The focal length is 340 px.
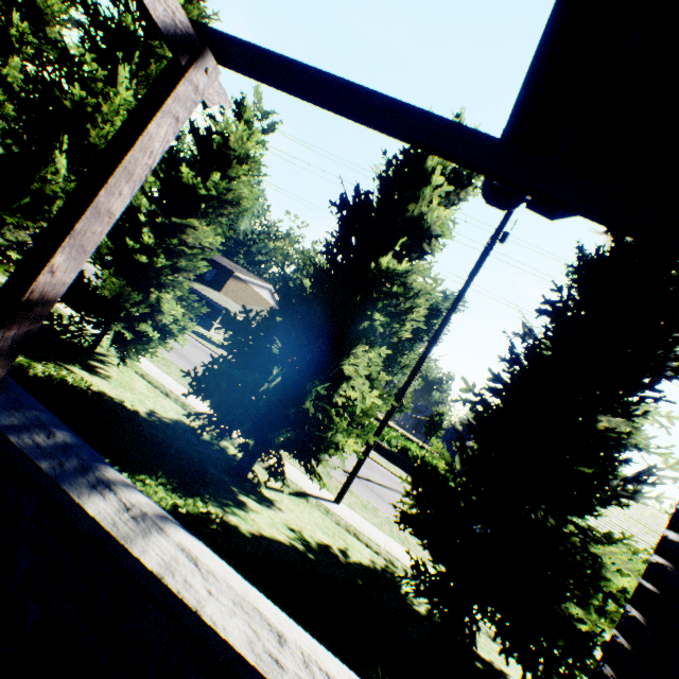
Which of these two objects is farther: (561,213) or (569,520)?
(569,520)

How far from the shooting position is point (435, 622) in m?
7.14

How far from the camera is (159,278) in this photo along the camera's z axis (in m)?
9.47

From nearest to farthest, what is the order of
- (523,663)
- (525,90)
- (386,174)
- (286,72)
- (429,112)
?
(525,90) → (429,112) → (286,72) → (523,663) → (386,174)

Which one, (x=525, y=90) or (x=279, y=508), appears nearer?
(x=525, y=90)

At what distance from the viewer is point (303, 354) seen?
8.22 meters

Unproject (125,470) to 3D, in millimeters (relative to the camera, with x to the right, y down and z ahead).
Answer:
(-3175, 1946, 5043)

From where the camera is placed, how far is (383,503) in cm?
1351

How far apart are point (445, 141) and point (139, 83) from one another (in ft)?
49.2

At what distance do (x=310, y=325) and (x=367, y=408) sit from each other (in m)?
2.74

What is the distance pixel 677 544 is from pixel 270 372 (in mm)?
6691

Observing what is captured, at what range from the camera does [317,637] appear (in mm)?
3762

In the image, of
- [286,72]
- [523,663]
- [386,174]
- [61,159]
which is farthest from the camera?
[61,159]

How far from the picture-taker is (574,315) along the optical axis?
7523mm

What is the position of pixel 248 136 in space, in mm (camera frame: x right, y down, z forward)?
(-2716, -6083, 10164)

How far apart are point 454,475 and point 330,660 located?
7886 millimetres

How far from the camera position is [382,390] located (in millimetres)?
8188

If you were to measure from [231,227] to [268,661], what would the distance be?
2765 inches

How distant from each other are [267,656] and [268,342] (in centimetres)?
690

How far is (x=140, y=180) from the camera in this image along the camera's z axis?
75.3 inches

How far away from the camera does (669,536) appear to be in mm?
1404

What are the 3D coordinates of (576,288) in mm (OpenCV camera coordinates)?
(5421, -1176, 7762)

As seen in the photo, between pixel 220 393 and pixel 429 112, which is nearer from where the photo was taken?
pixel 429 112
